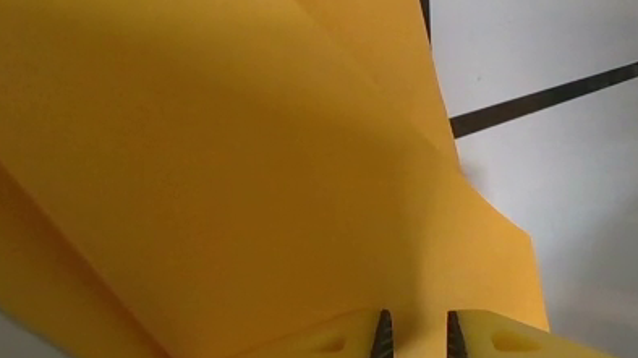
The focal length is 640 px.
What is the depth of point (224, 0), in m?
0.073
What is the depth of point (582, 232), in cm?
15.2
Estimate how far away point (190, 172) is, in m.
0.072
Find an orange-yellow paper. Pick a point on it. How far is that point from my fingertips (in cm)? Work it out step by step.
Where the fingertips would meet: pixel (419, 337), depth ≈ 9.4 cm
Orange-yellow paper: pixel (235, 177), depth ≈ 7.6 cm
Forward = object depth - fingertip depth = 7.6 - 9.4 = -1.8 cm
Right of the fingertips ≈ -2.2 cm
Down from the fingertips ≈ -2.5 cm
Total distance = √(forward² + right² + down²) = √((-1.8)² + (-2.2)² + (-2.5)²) = 3.8 cm
